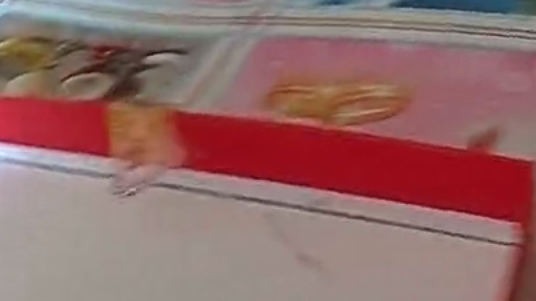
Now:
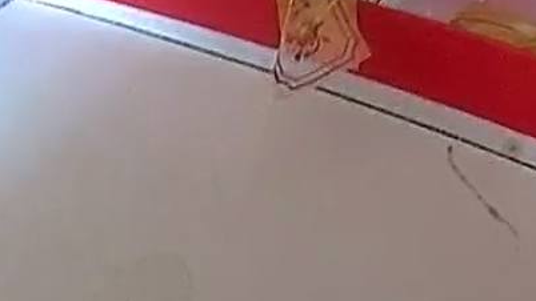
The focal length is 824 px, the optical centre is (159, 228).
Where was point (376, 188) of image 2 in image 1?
[210, 259]
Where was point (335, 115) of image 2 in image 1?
[170, 204]
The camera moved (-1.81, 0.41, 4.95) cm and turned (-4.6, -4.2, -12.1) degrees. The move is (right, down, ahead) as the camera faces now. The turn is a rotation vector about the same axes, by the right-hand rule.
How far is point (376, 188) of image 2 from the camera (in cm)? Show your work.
Same point in image 1: (210, 259)
Lens distortion: too large to triangulate
Depth by eye ≈ 18.3 cm
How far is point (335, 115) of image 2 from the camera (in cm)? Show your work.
Same point in image 1: (170, 204)
Lens distortion: small
Corrected for the turn = (170, 204) rotated by (4.6, 4.2, 12.1) degrees = (242, 147)
Shift in x = 242 - 335 = -93 px
Pixels from centre = 242 - 159 = 83 px
Depth = (focal length · move right - pixels from centre · move ahead) / shift = (824 · (-1.81) - 83 · 4.95) / (-93) = (-1491.44 - 410.85) / (-93) = -1902.29 / (-93) = 20.5 cm
